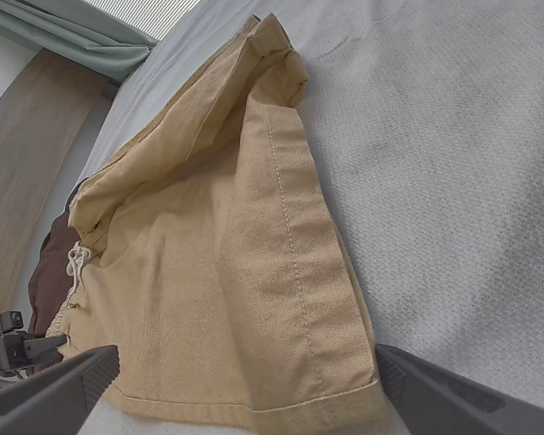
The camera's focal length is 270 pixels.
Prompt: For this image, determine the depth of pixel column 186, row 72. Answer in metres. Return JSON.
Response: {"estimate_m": 0.436}

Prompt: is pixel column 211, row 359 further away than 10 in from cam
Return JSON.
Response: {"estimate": false}

